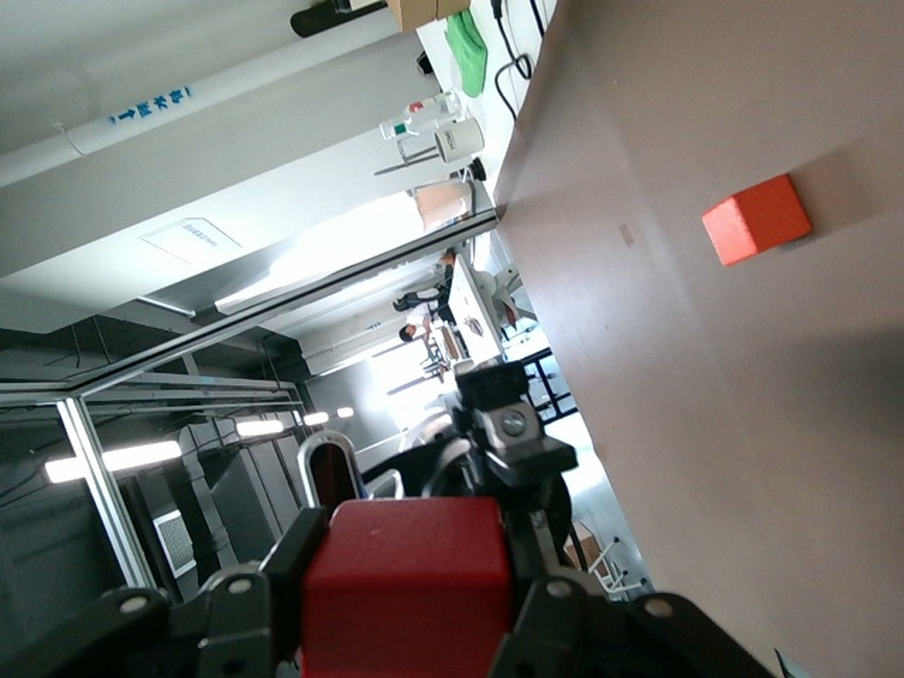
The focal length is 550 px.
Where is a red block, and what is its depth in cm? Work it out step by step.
Pixel: (760, 218)
Opposite edges: (744, 191), (767, 249)
Apparent size = sqrt((767 - 744)^2 + (249 - 191)^2) = 62 px
True size ≈ 4.7 cm
Distance = focal length * true size / apparent size = 550 * 4.7 / 62 = 41.7 cm
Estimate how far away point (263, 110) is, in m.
2.569
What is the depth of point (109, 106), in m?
2.580
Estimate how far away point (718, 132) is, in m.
0.476
